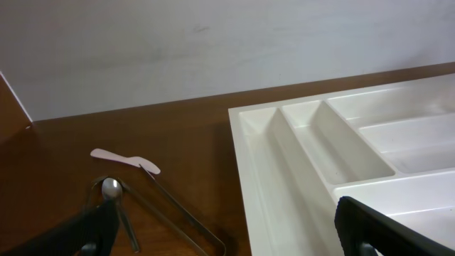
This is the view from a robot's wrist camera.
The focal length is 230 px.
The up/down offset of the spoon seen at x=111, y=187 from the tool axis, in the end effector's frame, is 15.8 centimetres down.
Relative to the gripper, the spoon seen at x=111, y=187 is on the left.
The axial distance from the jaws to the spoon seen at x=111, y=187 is 19.8 centimetres.
